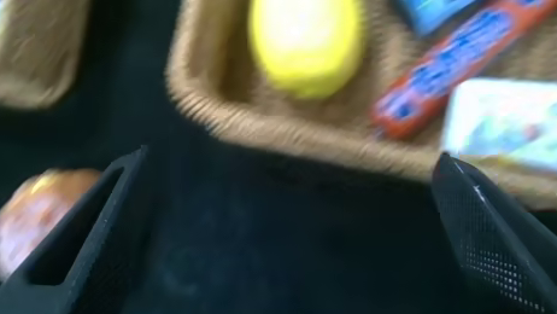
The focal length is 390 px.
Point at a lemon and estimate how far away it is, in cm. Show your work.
Location: (305, 24)
Endpoints: (247, 30), (367, 30)
Size in the image = 367 - 247 = 120 px
Real size ≈ 6.2 cm
Depth = focal length × real size / size in the image = 390 × 6.2 / 120 = 20.1 cm
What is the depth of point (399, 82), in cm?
21.6
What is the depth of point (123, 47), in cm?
26.5
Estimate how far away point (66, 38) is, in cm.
25.4
